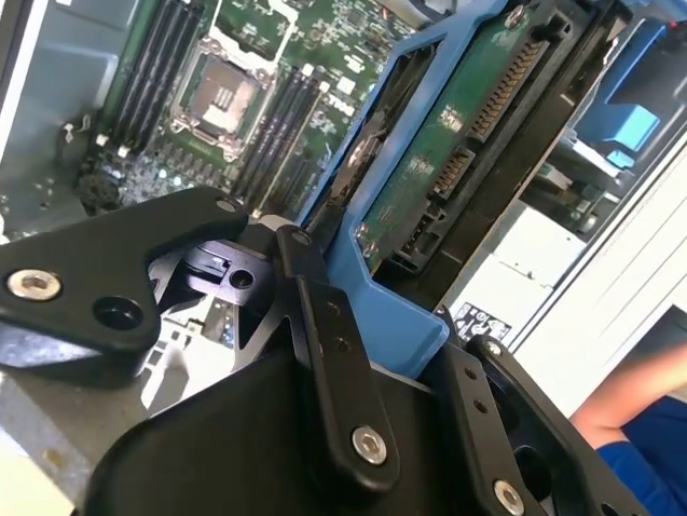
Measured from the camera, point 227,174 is 0.435 meters away.
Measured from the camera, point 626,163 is 0.314 meters away.
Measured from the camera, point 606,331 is 0.593 meters away.
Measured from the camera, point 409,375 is 0.113 meters away.
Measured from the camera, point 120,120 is 0.408 meters away.
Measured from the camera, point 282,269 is 0.105 meters away.
